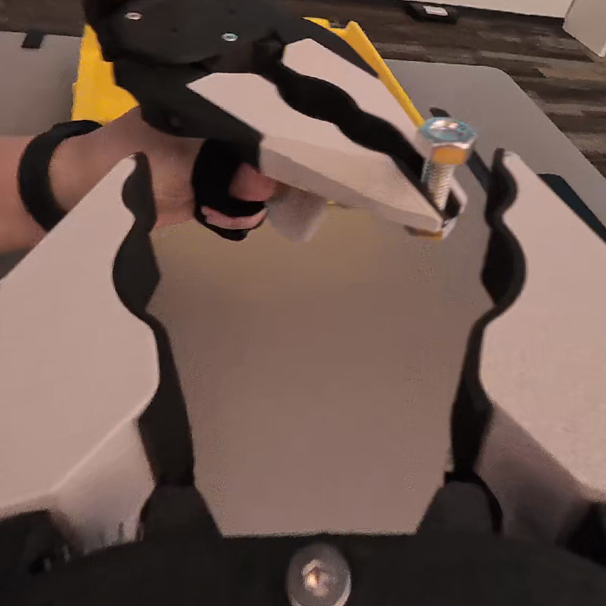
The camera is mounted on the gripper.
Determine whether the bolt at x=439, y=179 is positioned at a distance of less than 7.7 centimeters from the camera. no
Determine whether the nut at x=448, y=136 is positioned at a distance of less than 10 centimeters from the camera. no
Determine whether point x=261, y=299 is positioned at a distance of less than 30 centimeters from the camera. no
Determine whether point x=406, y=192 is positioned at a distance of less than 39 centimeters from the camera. yes
